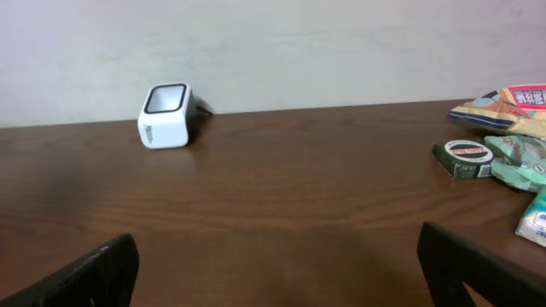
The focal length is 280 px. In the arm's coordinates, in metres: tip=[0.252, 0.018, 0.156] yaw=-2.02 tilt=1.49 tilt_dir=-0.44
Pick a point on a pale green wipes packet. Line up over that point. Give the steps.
Pale green wipes packet: pixel (518, 163)
Going straight down, the gripper lands: below the image
Error right in the image ≈ 0.299 m
Error up in the image ≈ 0.232 m
Image right, in the arm's axes = (cos(yaw), sin(yaw)) = (cos(-2.02), sin(-2.02)) = (-0.434, -0.901)
Image up, in the arm's axes = (-sin(yaw), cos(yaw)) = (0.901, -0.434)
Move = error right · image right + error up · image up = 0.299 · (-0.434, -0.901) + 0.232 · (0.901, -0.434) = (0.079, -0.370) m
Target = tip + move = (0.252, 0.018) + (0.079, -0.370) = (0.331, -0.352) m
Distance to move = √(0.079² + (-0.370)²) = 0.378 m
Lined up already (within 0.02 m)? 0.378 ≥ 0.02, so no
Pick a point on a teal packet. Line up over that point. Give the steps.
Teal packet: pixel (531, 227)
Going straight down, the gripper lands: below the image
Error right in the image ≈ 0.247 m
Error up in the image ≈ 0.139 m
Image right, in the arm's axes = (cos(yaw), sin(yaw)) = (cos(-2.02), sin(-2.02)) = (-0.434, -0.901)
Image up, in the arm's axes = (-sin(yaw), cos(yaw)) = (0.901, -0.434)
Move = error right · image right + error up · image up = 0.247 · (-0.434, -0.901) + 0.139 · (0.901, -0.434) = (0.018, -0.283) m
Target = tip + move = (0.252, 0.018) + (0.018, -0.283) = (0.270, -0.265) m
Distance to move = √(0.018² + (-0.283)²) = 0.284 m
Lined up already (within 0.02 m)? 0.284 ≥ 0.02, so no
